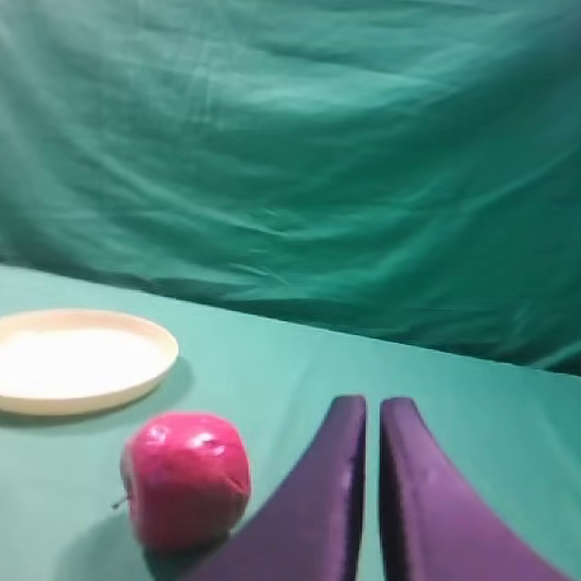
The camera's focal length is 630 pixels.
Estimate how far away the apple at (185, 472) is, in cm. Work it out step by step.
Actual span ≈ 7.9 cm
Opposite edges: (173, 413), (200, 545)
Span in pixels = sqrt((200 - 173)^2 + (545 - 413)^2) = 135 px
Depth = focal length * actual span / span in pixels = 630 * 7.9 / 135 = 36.9 cm
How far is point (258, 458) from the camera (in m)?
0.484
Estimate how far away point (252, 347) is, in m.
0.671
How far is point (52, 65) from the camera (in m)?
0.751
